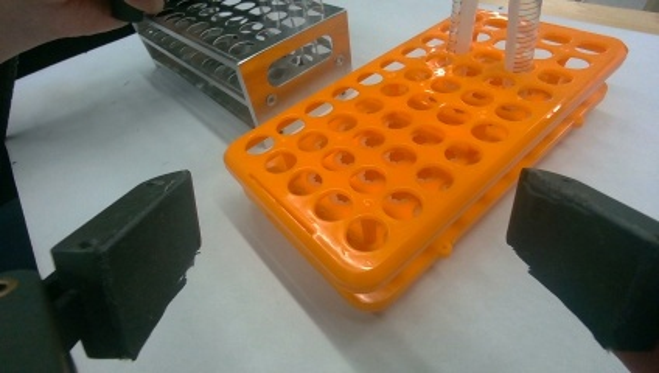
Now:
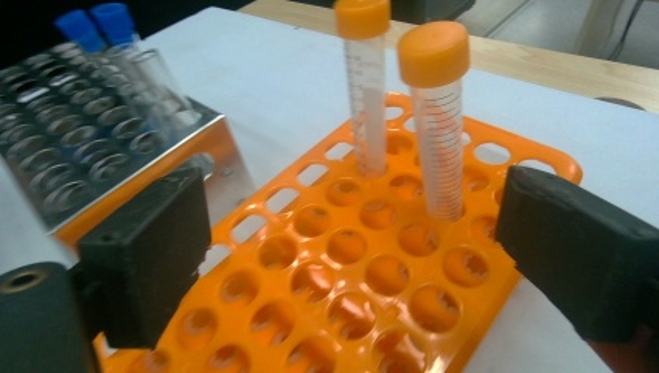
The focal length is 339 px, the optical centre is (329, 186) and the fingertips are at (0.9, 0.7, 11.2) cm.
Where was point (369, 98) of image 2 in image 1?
out of view
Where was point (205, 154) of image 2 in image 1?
[329, 38]
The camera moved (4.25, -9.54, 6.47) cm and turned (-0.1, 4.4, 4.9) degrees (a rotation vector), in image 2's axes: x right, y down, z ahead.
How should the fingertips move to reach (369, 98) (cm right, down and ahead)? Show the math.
In image 1: out of view, so can't triangulate
Estimated depth ≈ 14.8 cm
Right of the camera = (x - centre x) × depth / focal length = (369 - 329) × 14.8 / 339 = 1.7 cm
Down from the camera = (y - centre y) × depth / focal length = (98 - 186) × 14.8 / 339 = -3.8 cm
Offset = (right, down, depth) - fingertips = (1.7, -3.8, 14.8) - (0.9, 0.7, 11.2) = (0.8, -4.5, 3.6) cm
Is that point where the fingertips would close? no
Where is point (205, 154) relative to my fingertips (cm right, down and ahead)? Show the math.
In image 1: (329, 38)
Lens distortion: small
Without the rotation = (329, 38) rotated by (0.1, -4.4, -4.9) degrees = (290, 38)
Shift in y = 38 - 154 = -116 px
Pixels from centre = 38 - 186 = -148 px
Depth = (focal length × move down - pixels from centre × move ahead) / shift = (339 × (-9.54) - (-148) × 6.47) / (-116) = (-3234.06 - (-957.56)) / (-116) = -2276.5 / (-116) = 19.6 cm
Right of the camera = (x - centre x) × depth / focal length = (205 - 329) × 19.6 / 339 = -7.2 cm
Down from the camera = (y - centre y) × depth / focal length = (154 - 186) × 19.6 / 339 = -1.9 cm
Offset = (right, down, depth) - fingertips = (-7.2, -1.9, 19.6) - (0.9, 0.7, 11.2) = (-8.1, -2.6, 8.4) cm
Is that point where the fingertips would close? no
